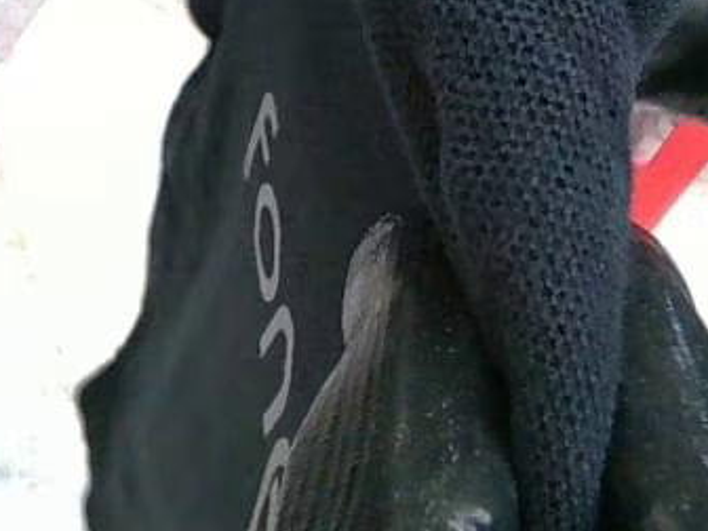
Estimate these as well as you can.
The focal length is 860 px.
Pixel (22, 1) has a depth from the camera of 97 cm.
Between pixel (308, 433) and pixel (66, 291), the nearer to the camera turns out to be pixel (308, 433).
In this image, the depth of pixel (569, 22) is roughly 6 cm.
The distance between the camera and pixel (57, 144) comes out to 91 cm.
